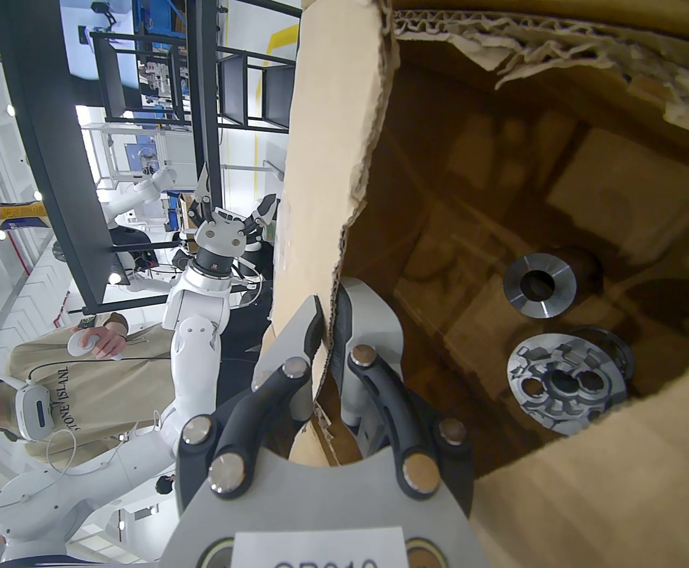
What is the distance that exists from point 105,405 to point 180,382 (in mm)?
471

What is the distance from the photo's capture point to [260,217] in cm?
41.3

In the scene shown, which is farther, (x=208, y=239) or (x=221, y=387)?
(x=221, y=387)

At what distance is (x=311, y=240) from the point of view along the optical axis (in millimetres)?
124

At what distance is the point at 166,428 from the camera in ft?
1.48

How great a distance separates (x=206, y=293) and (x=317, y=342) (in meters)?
0.38

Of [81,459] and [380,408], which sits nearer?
[380,408]

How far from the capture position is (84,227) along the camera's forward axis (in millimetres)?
608

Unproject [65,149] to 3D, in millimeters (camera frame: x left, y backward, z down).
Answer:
(615, -534, -290)

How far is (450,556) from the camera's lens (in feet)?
0.14

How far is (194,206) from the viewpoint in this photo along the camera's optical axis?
0.38 metres

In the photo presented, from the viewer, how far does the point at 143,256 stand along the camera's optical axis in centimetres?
130.1

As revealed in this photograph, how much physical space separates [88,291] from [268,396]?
78.1 cm

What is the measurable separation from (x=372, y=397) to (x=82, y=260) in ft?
2.56

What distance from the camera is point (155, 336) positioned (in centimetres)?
75.9

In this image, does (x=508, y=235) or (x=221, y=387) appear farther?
(x=221, y=387)

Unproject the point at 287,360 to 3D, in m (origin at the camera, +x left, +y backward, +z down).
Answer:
(0.017, -0.082, 0.026)
